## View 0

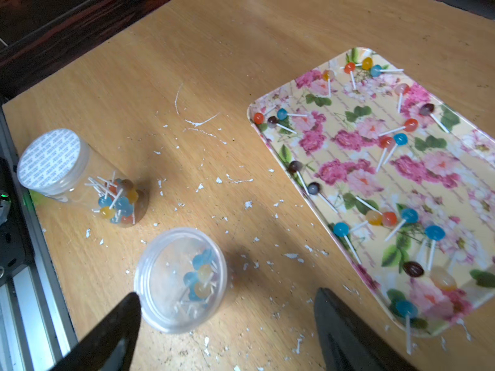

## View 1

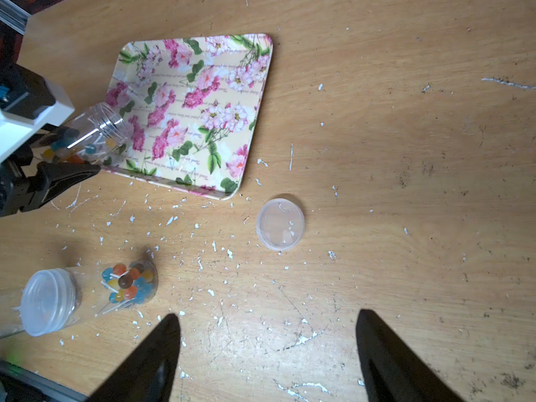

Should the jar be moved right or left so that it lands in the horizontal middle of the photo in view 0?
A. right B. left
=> A
